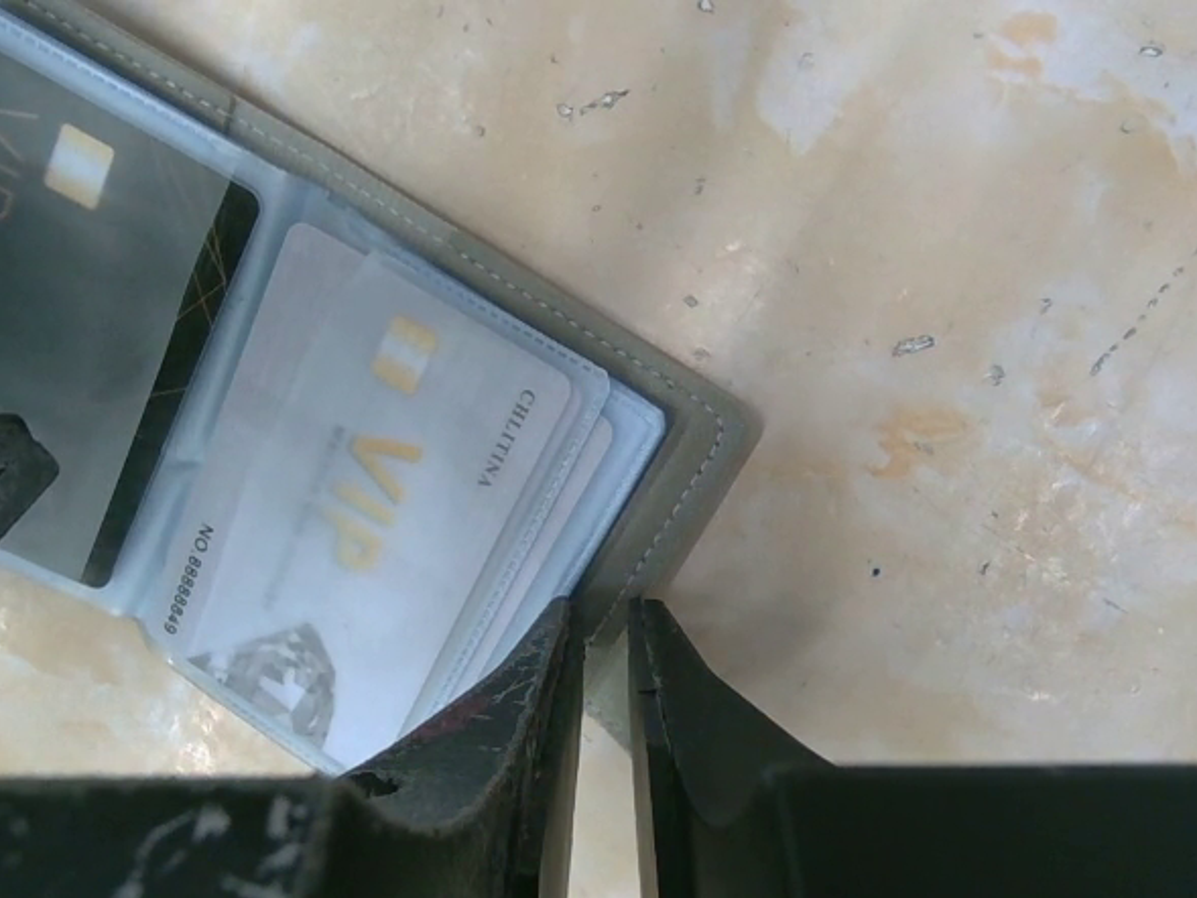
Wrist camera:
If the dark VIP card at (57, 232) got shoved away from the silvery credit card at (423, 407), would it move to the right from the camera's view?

no

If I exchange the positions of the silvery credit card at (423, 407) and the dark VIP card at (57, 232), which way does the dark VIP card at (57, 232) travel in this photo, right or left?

right

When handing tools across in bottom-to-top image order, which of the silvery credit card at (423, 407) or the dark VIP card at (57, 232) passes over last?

the dark VIP card

